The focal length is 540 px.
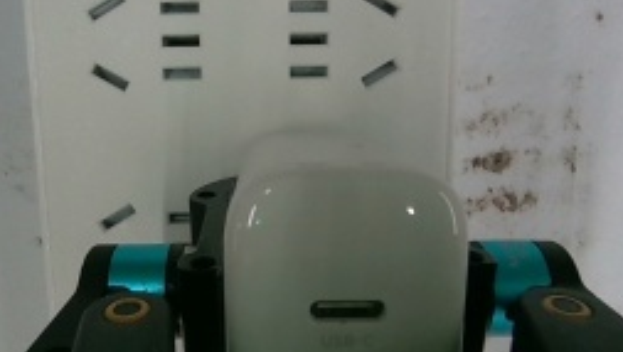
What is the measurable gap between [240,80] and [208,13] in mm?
14

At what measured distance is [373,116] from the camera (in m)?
0.111

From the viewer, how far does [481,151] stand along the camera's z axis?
0.144 meters

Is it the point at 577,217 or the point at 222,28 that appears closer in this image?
the point at 222,28

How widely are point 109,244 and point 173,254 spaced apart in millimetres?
27

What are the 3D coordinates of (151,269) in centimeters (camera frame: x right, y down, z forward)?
(-2.5, 1.5, 8.2)

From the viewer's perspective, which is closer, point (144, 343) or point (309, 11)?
point (144, 343)

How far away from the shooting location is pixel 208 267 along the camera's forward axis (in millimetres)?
77

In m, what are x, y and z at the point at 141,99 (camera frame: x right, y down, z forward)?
(-0.034, -0.015, 0.105)

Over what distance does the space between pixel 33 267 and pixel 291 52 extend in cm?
8.8

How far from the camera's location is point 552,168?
0.483 ft

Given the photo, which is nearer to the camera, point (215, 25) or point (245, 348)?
point (245, 348)

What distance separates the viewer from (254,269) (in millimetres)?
68

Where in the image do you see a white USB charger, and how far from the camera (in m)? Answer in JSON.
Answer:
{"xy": [338, 328], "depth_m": 0.069}

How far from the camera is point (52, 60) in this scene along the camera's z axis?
0.102 meters

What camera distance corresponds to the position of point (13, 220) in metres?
0.131

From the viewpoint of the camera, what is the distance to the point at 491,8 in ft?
0.459

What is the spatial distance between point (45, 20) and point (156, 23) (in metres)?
0.022
